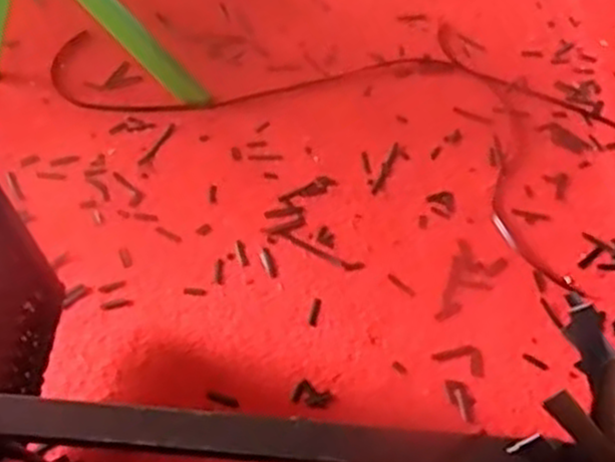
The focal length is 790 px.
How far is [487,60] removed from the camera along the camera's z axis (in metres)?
1.343

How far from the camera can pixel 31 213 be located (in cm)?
112.9

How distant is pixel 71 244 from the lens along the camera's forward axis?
3.627ft

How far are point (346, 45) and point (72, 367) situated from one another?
27.80 inches

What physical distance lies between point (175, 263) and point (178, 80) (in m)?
0.312

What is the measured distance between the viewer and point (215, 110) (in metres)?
1.249

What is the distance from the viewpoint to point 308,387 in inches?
39.30

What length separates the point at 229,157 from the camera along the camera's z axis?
1.203 m

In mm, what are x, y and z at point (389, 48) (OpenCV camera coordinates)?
(146, -320, 1348)

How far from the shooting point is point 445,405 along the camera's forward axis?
0.980m

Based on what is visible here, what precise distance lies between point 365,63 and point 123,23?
0.410 metres

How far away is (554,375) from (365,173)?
1.300 ft

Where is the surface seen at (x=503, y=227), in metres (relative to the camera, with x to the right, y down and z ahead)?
(0.286, -0.007, 1.133)

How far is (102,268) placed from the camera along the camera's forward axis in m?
1.085

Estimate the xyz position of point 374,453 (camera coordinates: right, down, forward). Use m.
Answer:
(0.026, 0.084, 0.307)

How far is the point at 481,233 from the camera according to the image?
112.5 centimetres

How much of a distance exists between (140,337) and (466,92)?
2.156 feet

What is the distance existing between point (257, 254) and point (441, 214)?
0.278 meters
